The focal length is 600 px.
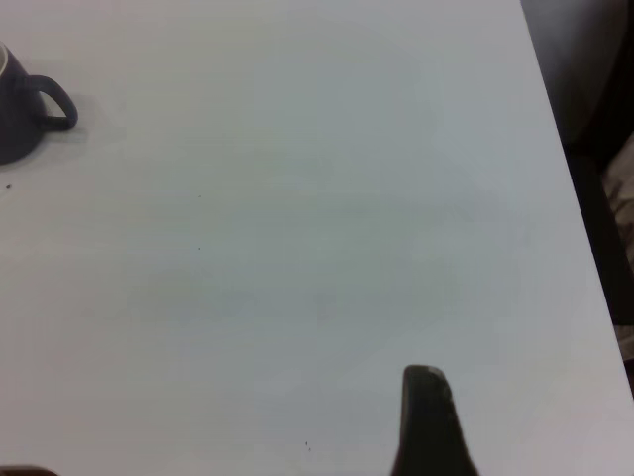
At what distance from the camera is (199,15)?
2.161 ft

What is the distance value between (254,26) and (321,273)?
0.998 ft

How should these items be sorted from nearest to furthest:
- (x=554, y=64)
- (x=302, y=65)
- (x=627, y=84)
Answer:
(x=302, y=65) < (x=627, y=84) < (x=554, y=64)

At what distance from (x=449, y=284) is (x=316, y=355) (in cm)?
13.0

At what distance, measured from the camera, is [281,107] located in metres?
0.60

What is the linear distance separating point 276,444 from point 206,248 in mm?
175

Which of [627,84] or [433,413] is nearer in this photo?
[433,413]

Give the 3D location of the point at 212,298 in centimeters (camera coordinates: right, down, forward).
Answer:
(-8.2, 4.6, 49.6)

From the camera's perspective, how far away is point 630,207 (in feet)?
2.94

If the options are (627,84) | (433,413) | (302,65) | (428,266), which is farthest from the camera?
(627,84)

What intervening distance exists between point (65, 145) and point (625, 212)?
774mm

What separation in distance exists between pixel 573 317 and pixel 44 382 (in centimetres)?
42.0

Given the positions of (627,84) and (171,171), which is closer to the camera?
(171,171)

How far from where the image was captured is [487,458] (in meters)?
0.44

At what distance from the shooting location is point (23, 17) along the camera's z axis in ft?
2.12

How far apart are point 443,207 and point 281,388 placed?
21.9 centimetres

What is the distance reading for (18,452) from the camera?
1.425ft

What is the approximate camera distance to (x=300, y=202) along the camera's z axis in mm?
545

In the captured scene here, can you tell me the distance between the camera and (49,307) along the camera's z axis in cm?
48.8

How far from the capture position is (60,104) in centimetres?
54.4

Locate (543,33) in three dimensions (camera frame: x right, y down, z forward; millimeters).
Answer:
(401, -363, 1052)

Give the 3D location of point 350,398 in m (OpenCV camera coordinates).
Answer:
(0.029, 0.118, 0.461)

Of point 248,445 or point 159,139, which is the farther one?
point 159,139
